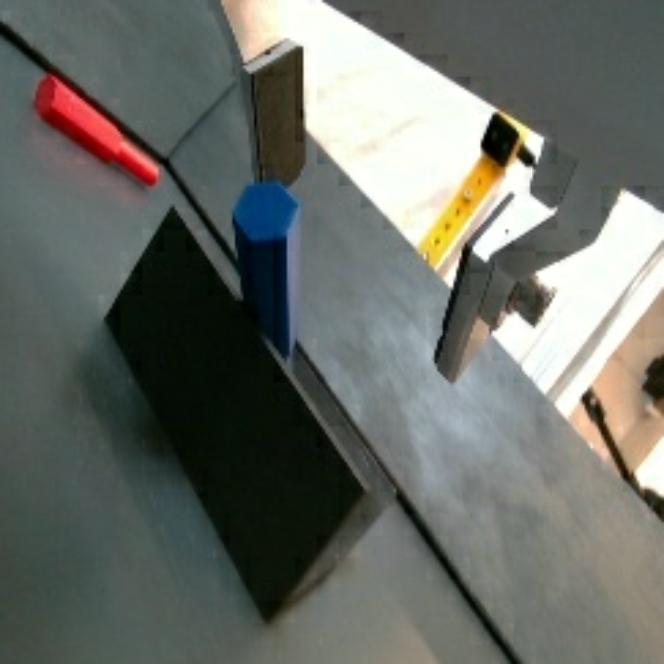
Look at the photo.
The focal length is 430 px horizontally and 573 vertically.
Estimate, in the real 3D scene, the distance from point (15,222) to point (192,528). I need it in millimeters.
126

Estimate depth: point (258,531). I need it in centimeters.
14.6

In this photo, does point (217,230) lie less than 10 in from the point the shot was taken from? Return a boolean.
False

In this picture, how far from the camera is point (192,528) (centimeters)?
14.3

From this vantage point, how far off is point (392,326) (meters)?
0.448

